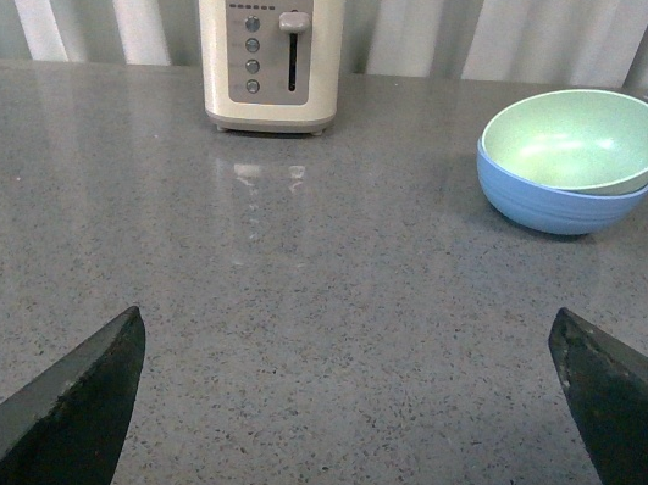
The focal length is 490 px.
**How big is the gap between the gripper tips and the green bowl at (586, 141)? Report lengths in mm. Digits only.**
415

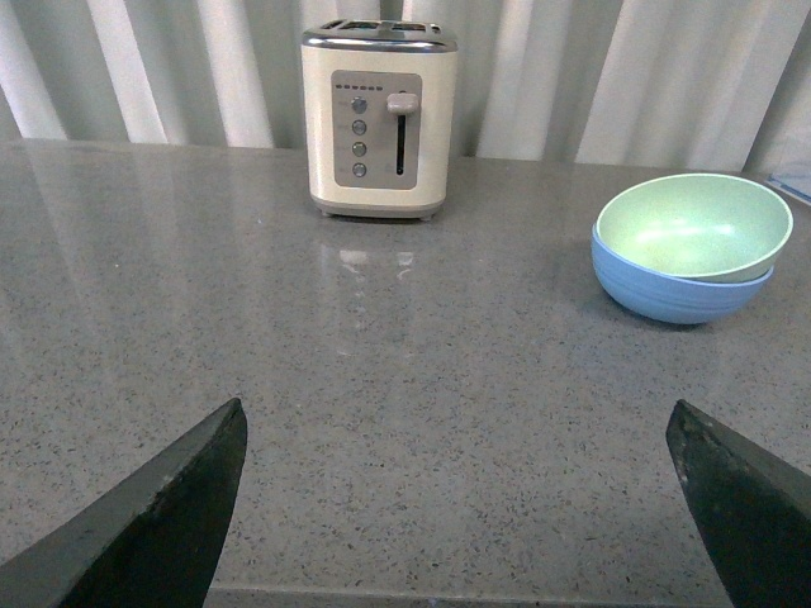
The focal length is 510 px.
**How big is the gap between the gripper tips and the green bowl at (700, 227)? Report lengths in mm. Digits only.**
416

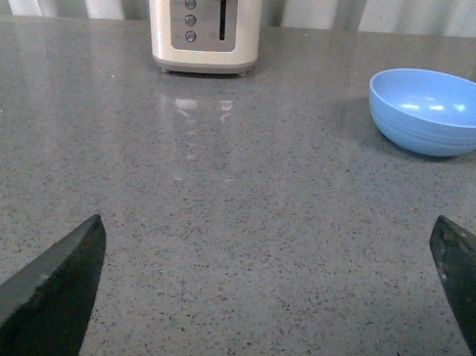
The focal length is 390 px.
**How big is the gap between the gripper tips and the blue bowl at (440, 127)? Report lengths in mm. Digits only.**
303

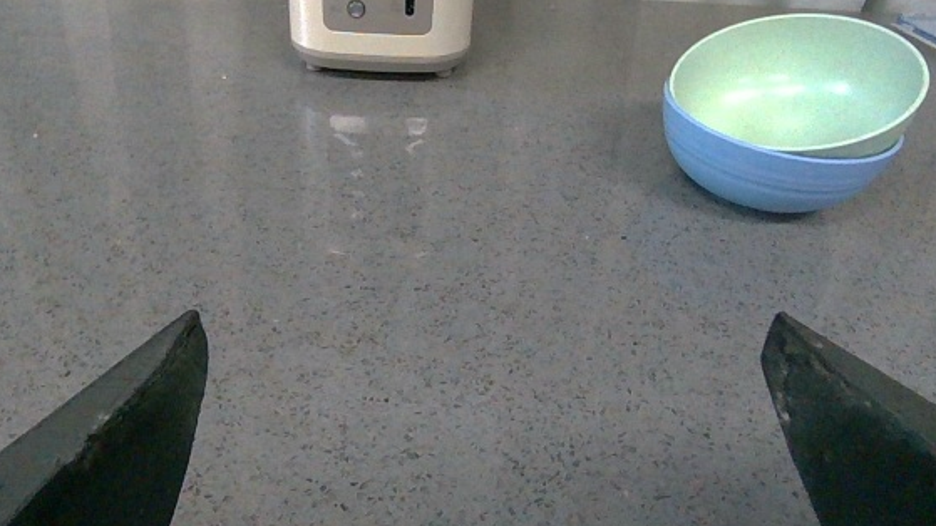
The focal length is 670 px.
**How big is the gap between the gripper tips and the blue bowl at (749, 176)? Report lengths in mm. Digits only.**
309

